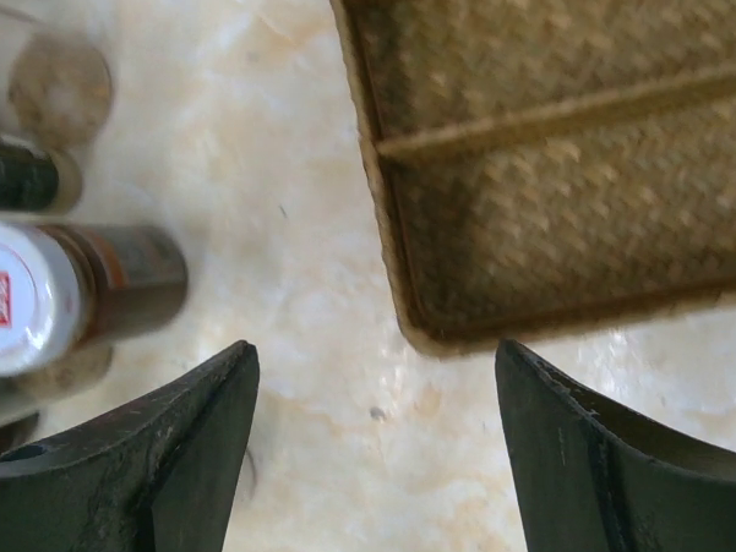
Which is closer to the camera if you compare the spot at column 396, row 180 and the spot at column 32, row 291?
(a) the spot at column 32, row 291 (b) the spot at column 396, row 180
=> a
Can you tell if the spot at column 597, row 486 is closer to the camera than the spot at column 379, row 491?
(a) Yes (b) No
=> a
Could you estimate how far the spot at column 385, row 192 is from the camera?
(a) 21.0 cm (b) 10.7 cm
=> a
What's the 3D distance the spot at column 385, row 192 to the spot at column 396, row 180?
(a) 1.2 cm (b) 5.6 cm (c) 2.6 cm (d) 11.9 cm
=> b
Determine whether the spot at column 343, row 403 is located at a distance greater than 50 cm from the camera.
(a) Yes (b) No
=> b
